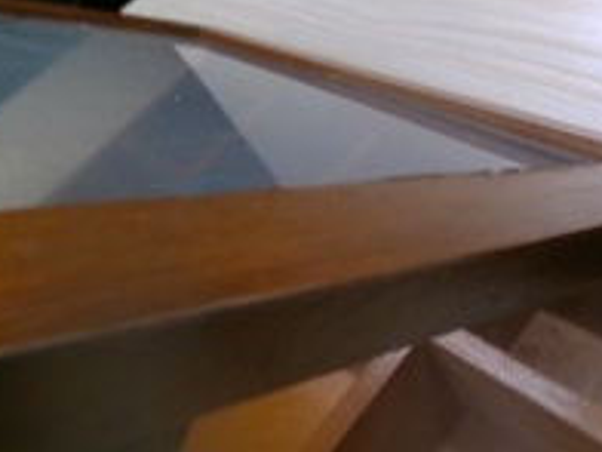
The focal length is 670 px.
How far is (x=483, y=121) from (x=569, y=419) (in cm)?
10.4

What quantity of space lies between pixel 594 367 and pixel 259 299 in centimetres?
17.1

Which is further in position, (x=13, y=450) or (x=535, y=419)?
(x=535, y=419)

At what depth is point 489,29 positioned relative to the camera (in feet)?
1.08

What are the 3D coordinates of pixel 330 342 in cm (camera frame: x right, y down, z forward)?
(0.3, 1.3, 7.5)

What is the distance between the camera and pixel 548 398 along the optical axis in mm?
151

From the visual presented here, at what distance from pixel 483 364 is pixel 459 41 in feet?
0.72

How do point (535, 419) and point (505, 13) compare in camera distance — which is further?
point (505, 13)

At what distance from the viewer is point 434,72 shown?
1.079ft

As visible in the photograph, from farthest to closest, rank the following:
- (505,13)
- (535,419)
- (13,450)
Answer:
(505,13) > (535,419) > (13,450)

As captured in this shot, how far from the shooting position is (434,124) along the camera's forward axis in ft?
0.73

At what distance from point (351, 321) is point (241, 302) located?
0.02 metres

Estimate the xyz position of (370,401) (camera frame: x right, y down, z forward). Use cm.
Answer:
(1.9, 4.6, 17.8)

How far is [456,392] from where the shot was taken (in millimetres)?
202

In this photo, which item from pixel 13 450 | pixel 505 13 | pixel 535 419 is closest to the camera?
pixel 13 450

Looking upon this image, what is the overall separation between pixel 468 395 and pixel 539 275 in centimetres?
11.3

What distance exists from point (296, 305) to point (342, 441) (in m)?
0.12

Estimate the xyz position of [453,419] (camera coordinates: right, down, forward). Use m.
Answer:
(0.048, 0.060, 0.206)

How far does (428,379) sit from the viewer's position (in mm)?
192

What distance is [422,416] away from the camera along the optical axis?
0.641 ft

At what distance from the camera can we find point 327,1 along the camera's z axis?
42.2 centimetres

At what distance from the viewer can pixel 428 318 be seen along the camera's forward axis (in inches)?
3.27
